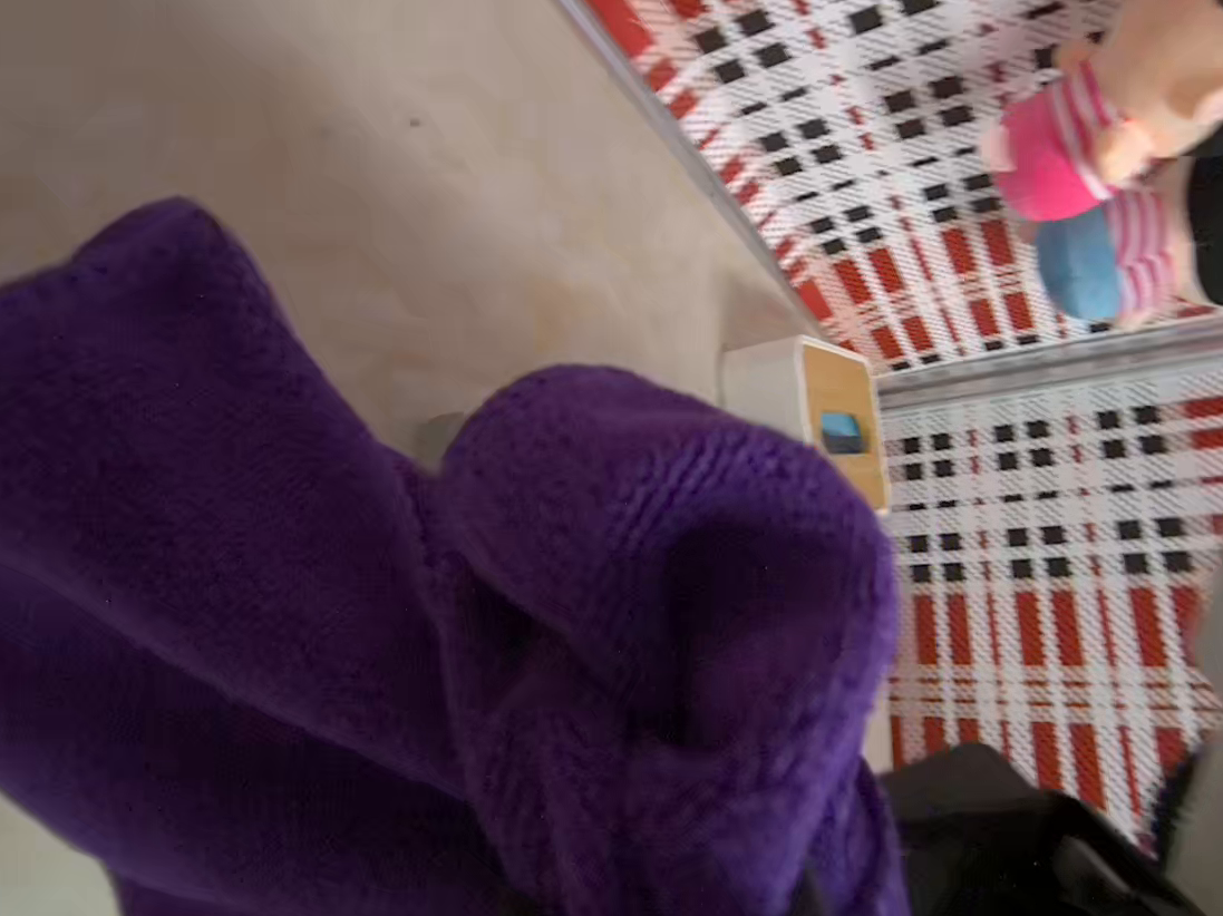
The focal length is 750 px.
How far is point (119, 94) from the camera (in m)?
0.226
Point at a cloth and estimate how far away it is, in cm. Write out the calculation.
Position in the image: (1055, 125)
Endpoints: (1027, 101), (1090, 208)
Apparent size = √((1090 − 1027)² + (208 − 101)²) = 124 px
Actual size ≈ 7.1 cm
Depth = focal length × actual size / apparent size = 750 × 7.1 / 124 = 42.9 cm
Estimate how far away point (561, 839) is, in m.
0.065
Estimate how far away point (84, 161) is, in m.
0.215
